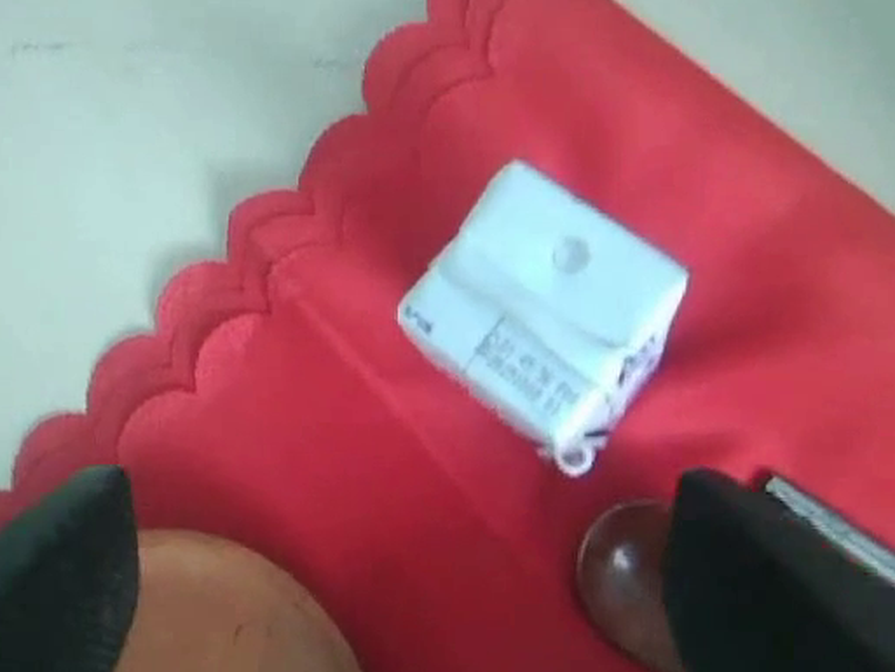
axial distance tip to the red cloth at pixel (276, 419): 6.0 inches
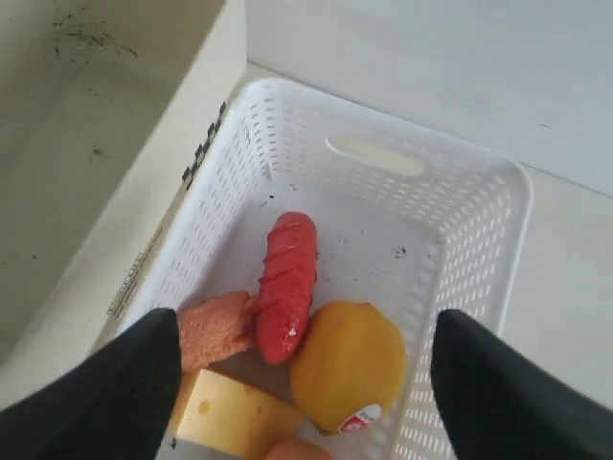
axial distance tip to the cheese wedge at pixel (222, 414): 3.1 inches
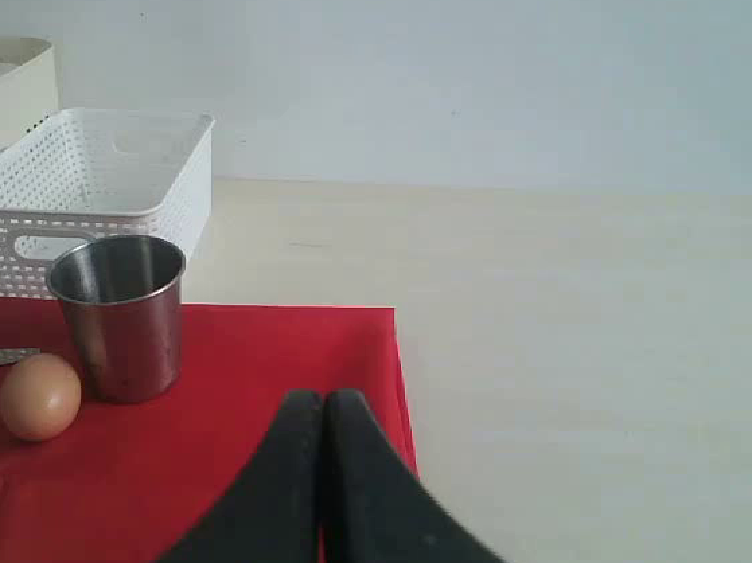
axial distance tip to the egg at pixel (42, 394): 8.3 inches
